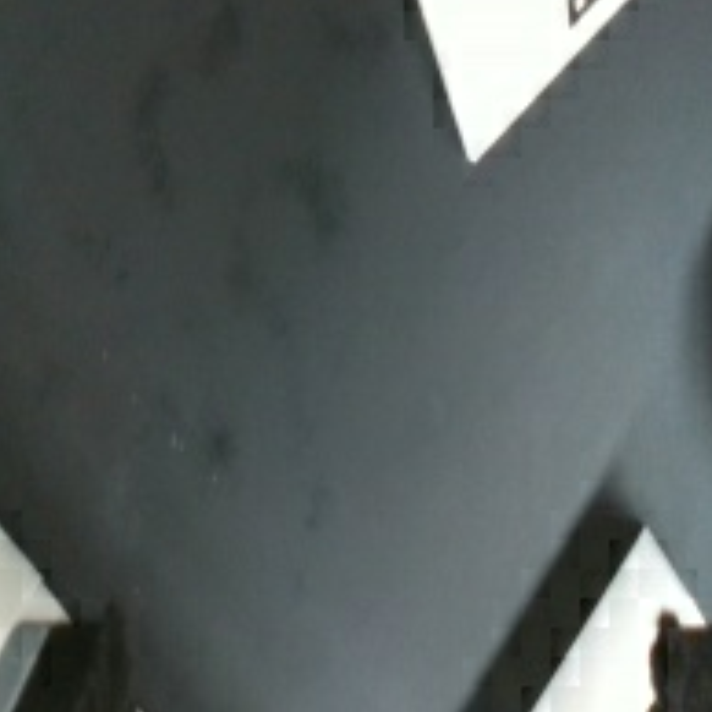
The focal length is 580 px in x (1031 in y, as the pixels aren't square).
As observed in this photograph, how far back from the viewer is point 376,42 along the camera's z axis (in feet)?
0.598

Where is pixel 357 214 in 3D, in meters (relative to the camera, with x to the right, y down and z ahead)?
(0.001, -0.026, 0.190)

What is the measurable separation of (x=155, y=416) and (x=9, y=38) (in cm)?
8.1

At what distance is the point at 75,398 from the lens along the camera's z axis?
0.199 metres

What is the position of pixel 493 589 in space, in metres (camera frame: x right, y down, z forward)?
(0.049, 0.047, 0.208)

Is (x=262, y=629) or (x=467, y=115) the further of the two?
(x=262, y=629)

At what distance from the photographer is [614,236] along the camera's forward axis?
190 mm

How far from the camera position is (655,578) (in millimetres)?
196

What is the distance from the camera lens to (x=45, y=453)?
20.2 cm

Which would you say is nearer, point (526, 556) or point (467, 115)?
point (467, 115)

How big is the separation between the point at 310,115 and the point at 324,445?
63 mm

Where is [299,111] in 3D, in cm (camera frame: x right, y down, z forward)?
(-1.8, -4.4, 18.5)

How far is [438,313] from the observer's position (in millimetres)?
194

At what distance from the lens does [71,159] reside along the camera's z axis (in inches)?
7.39

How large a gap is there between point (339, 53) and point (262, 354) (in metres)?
0.061

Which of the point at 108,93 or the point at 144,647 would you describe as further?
the point at 144,647

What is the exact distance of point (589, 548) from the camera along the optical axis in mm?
205

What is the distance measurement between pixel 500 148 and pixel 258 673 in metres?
0.135

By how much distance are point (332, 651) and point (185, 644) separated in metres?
0.054

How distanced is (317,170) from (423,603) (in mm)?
94

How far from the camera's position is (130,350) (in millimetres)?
196
